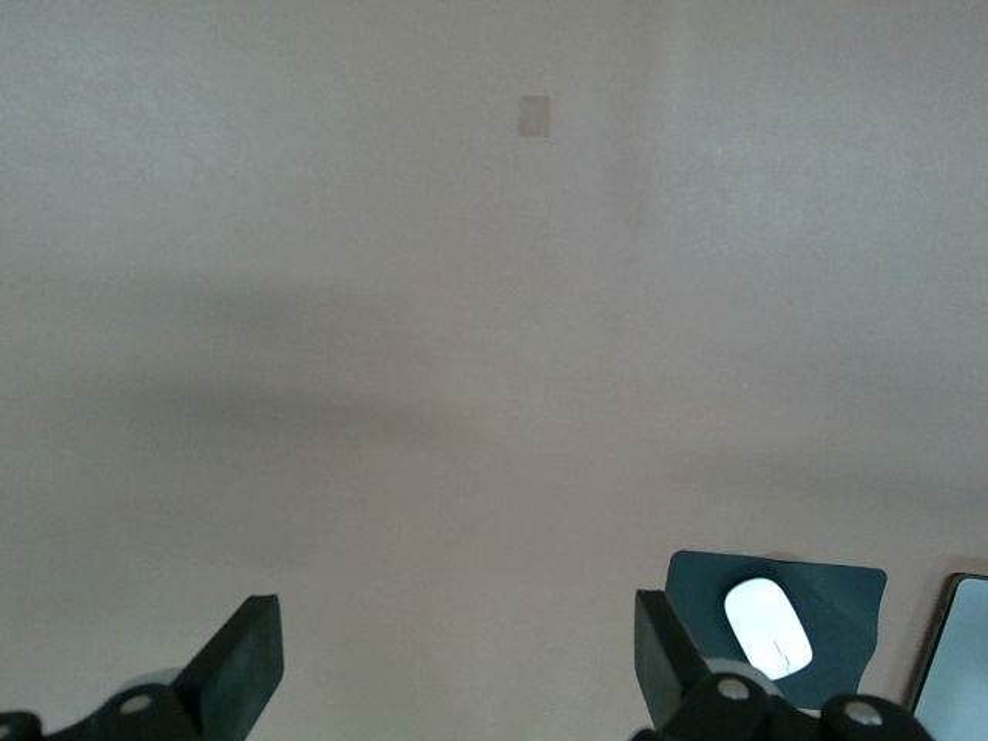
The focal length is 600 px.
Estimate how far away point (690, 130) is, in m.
0.458
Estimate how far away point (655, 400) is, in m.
0.512
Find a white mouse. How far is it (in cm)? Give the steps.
Location: (763, 618)
Opposite edges: (740, 641), (795, 614)
Apparent size = √((795 - 740)² + (641 - 614)²) = 61 px
Physical size ≈ 5.6 cm
Distance from the camera = focal length × physical size / apparent size = 600 × 5.6 / 61 = 55.1 cm
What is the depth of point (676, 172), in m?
0.466
